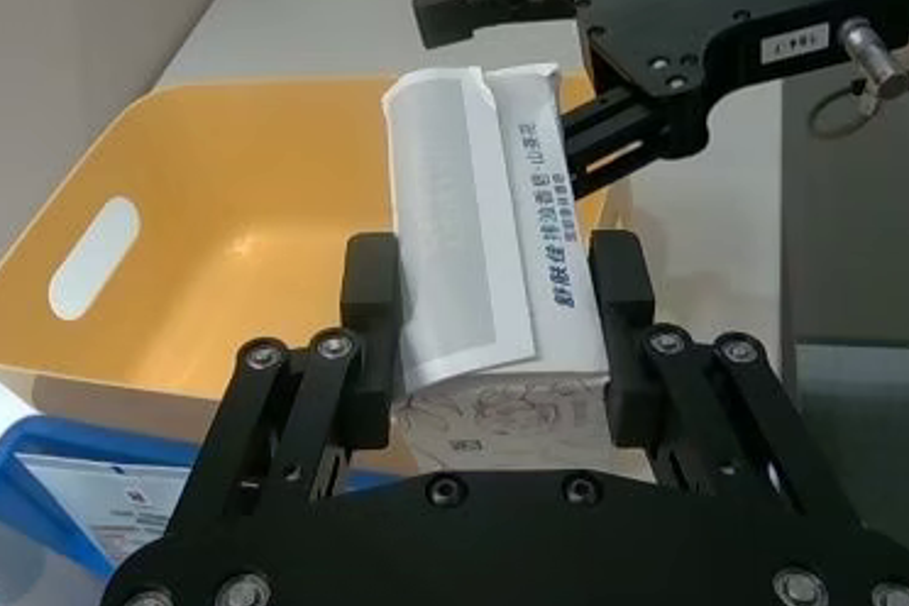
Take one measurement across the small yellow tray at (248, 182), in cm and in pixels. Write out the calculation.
Actual size ~ 19.7 cm
Edges: (69, 414), (338, 78)
Size in pixels = sqrt((338 - 69)**2 + (414 - 78)**2) = 430 px
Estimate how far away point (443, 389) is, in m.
0.155
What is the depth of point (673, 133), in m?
0.265
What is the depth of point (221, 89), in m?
0.494
